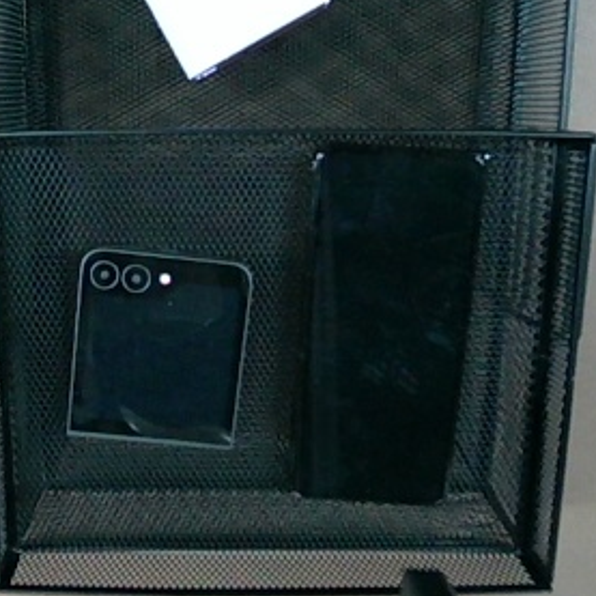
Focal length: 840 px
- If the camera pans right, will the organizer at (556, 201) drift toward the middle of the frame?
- yes
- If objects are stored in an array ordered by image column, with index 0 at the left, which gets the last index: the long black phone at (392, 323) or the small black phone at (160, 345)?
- the long black phone
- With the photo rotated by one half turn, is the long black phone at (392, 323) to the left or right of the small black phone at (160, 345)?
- left
